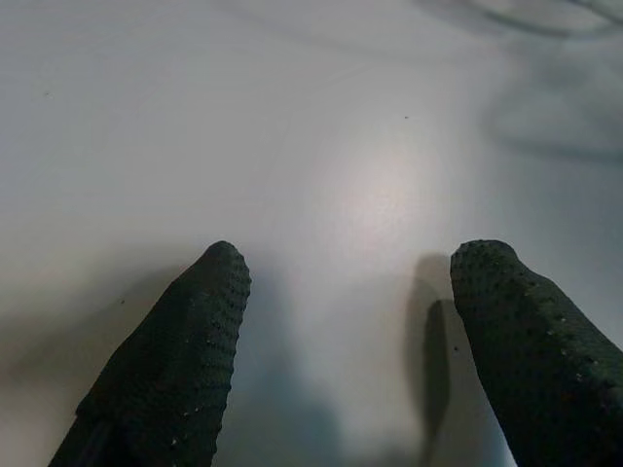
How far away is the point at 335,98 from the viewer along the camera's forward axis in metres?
0.140

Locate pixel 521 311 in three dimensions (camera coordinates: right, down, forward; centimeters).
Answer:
(3.6, 1.4, 6.9)

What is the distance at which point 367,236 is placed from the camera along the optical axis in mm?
113

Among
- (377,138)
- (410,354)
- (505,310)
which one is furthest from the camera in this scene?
(377,138)

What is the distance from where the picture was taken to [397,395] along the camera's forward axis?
3.67 inches

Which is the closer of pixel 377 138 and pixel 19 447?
pixel 19 447

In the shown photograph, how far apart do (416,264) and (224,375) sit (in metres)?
0.060

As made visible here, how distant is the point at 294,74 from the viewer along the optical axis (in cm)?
14.6

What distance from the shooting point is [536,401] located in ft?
0.211

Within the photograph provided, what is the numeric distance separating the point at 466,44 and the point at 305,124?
0.301 ft

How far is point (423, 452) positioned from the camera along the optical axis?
8.7 centimetres

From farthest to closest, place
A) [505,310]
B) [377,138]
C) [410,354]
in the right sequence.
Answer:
[377,138] > [410,354] > [505,310]

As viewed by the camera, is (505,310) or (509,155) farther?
(509,155)

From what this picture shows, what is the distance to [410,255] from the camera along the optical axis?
11.2cm

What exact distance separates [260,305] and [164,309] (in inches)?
1.45

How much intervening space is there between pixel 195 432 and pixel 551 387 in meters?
0.057

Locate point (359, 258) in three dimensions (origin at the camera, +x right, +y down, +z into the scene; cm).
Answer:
(1.2, 0.7, 11.0)

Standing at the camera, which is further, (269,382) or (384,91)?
(384,91)

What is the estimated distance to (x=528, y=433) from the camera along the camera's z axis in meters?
0.068

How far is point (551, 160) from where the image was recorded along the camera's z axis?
0.136 metres

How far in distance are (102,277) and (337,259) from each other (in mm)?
62

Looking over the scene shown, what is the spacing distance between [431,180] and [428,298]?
0.128 ft

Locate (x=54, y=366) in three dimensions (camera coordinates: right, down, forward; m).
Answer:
(-0.060, 0.031, 0.090)
